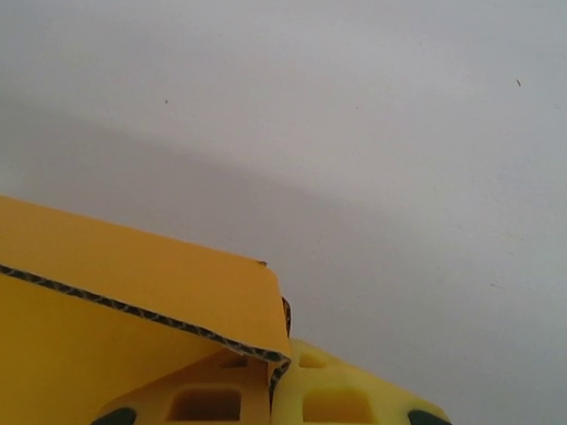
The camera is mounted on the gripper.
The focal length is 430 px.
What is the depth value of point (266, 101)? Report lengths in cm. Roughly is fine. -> 25
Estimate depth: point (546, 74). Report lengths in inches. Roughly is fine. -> 12
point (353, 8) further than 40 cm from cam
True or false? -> False
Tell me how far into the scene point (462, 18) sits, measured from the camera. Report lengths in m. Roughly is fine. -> 0.30
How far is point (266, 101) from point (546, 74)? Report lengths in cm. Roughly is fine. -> 20
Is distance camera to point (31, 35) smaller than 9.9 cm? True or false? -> False
